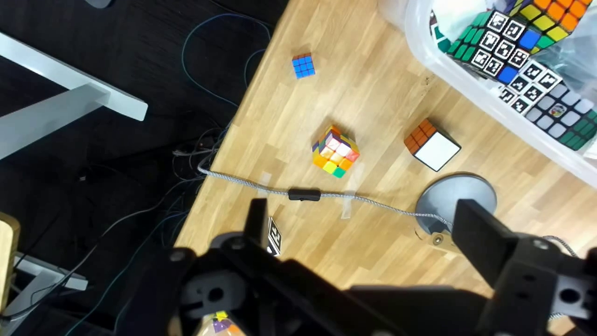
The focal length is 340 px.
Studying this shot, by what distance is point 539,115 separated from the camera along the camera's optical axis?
0.411 meters

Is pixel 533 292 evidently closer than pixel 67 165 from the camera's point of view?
Yes

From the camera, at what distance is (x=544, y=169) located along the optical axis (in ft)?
2.027

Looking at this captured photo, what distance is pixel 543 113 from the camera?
0.410 m

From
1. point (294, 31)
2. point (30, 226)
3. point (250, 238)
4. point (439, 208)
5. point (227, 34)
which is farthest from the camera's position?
point (30, 226)

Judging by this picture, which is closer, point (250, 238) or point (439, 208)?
point (250, 238)

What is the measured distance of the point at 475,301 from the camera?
9.3cm

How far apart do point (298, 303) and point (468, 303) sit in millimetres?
46

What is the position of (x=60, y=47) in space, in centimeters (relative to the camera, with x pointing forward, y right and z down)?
(127.4, -88.4, -45.5)

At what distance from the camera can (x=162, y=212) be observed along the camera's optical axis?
5.256 ft

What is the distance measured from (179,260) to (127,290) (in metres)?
2.030

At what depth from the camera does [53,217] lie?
161.6 centimetres

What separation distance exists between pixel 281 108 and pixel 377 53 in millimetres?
177

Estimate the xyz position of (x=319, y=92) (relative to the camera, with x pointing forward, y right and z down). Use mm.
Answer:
(566, 34, -128)

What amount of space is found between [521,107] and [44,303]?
87.20 inches

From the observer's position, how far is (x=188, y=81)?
4.392 feet

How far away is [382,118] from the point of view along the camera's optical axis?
1.918 feet

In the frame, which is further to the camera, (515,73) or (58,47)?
(58,47)

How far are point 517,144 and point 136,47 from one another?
126.3 centimetres

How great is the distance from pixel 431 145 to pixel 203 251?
1.636ft

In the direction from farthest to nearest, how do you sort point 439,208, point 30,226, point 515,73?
point 30,226 → point 439,208 → point 515,73

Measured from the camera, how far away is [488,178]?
63.1cm

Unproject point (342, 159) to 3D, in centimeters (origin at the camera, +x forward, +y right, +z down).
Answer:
(55.2, 7.1, -1.7)
